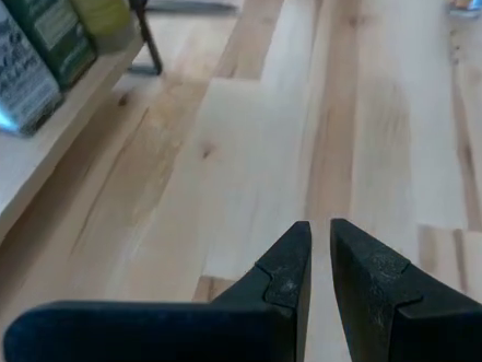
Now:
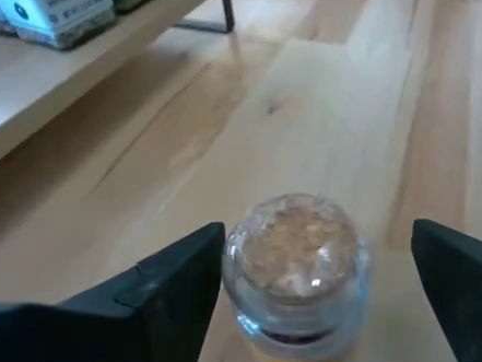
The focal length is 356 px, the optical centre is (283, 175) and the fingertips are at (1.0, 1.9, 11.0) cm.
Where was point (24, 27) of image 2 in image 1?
out of view
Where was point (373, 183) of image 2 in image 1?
[287, 211]
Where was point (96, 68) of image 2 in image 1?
[59, 148]
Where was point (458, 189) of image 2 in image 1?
[345, 206]
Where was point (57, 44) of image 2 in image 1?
[20, 133]
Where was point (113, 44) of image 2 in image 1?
[66, 124]
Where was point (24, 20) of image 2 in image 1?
out of view
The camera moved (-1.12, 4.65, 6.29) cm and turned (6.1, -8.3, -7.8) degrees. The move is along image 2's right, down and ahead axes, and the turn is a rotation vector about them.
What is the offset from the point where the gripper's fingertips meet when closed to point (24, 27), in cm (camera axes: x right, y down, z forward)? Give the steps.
In image 1: out of view, so can't triangulate
Estimated depth ≈ 18.4 cm
Right of the camera ≈ -13.6 cm
Down from the camera ≈ -7.7 cm
Offset = (right, down, depth) − fingertips = (-13.6, -7.7, 18.4) − (1.0, 1.9, 11.0) = (-14.6, -9.6, 7.4) cm
Between the fingers? no
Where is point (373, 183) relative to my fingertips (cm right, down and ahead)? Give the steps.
In image 1: (287, 211)
Lens distortion: small
With the camera's turn undone = (287, 211) rotated by (-6.1, 8.3, 7.8) degrees = (332, 254)
Shift in y = 254 − 183 = 71 px
Pixels from centre = 254 − 175 = 79 px
Depth = (focal length × move down − pixels from centre × move ahead) / shift = (356 × 4.65 − 79 × 6.29) / 71 = (1655.4 − 496.91) / 71 = 1158.49 / 71 = 16.3 cm
Right of the camera = (x − centre x) × depth / focal length = (373 − 283) × 16.3 / 356 = 4.1 cm
Down from the camera = (y − centre y) × depth / focal length = (183 − 175) × 16.3 / 356 = 0.4 cm
Offset = (right, down, depth) − fingertips = (4.1, 0.4, 16.3) − (1.0, 1.9, 11.0) = (3.1, -1.5, 5.3) cm
Between the fingers? no
